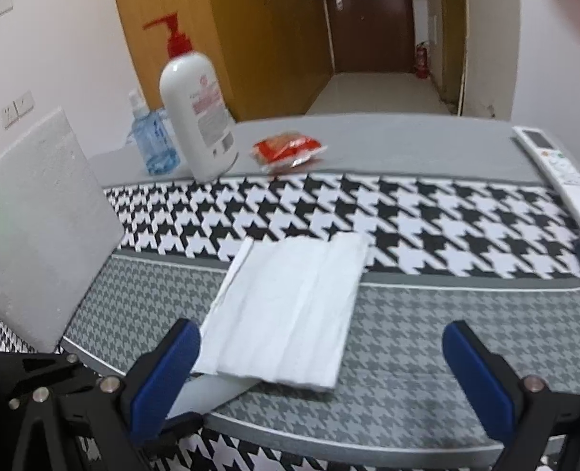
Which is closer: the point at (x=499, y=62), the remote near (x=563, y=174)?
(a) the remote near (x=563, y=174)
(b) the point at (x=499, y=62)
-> a
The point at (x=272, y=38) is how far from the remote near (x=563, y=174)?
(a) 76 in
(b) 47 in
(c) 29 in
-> a
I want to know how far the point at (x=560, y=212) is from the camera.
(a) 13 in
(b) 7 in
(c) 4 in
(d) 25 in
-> b
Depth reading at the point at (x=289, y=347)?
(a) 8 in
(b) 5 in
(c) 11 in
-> b
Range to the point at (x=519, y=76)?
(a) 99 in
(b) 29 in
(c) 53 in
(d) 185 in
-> b
